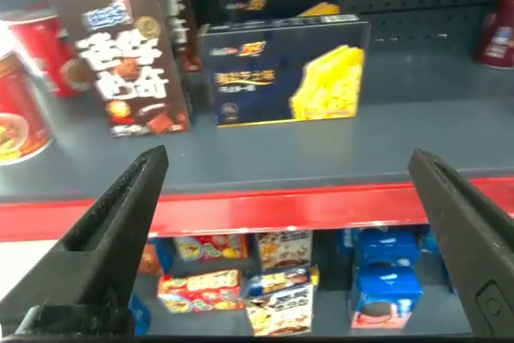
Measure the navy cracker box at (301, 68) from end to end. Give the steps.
Physical size: about 16.0 cm
Endpoints: (205, 75), (363, 64)
Size in pixels = sqrt((363 - 205)^2 + (75 - 64)^2) = 158 px
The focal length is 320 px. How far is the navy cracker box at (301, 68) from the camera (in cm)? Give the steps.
Distance from the camera = focal length * physical size / size in pixels = 320 * 16.0 / 158 = 32.4 cm
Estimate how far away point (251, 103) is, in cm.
33.6
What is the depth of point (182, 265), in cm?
67.2
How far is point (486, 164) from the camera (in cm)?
29.4
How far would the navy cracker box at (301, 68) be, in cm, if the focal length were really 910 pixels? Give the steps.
Distance from the camera = focal length * physical size / size in pixels = 910 * 16.0 / 158 = 92.2 cm
